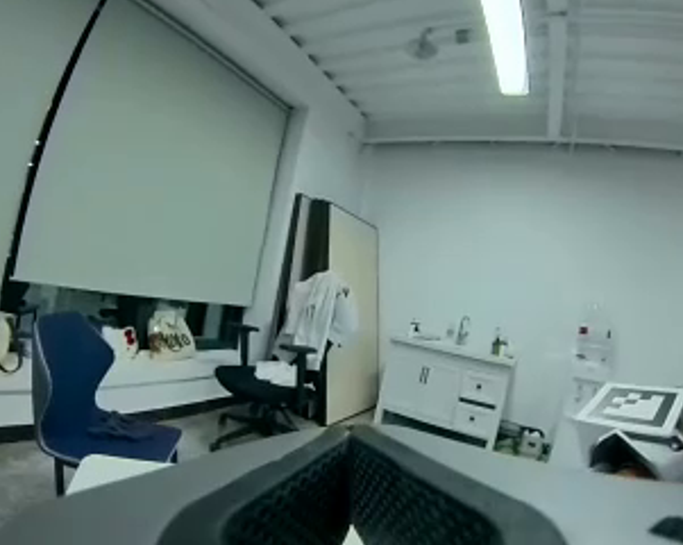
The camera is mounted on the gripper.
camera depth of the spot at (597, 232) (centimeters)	256.7
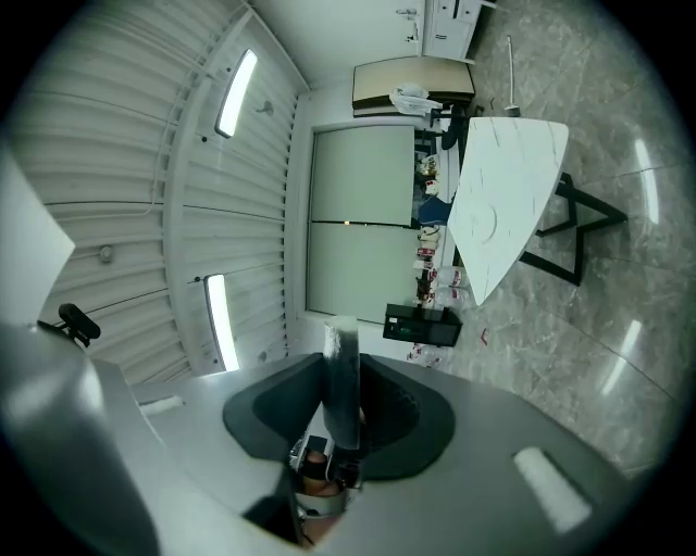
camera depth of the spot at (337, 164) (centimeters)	266.9
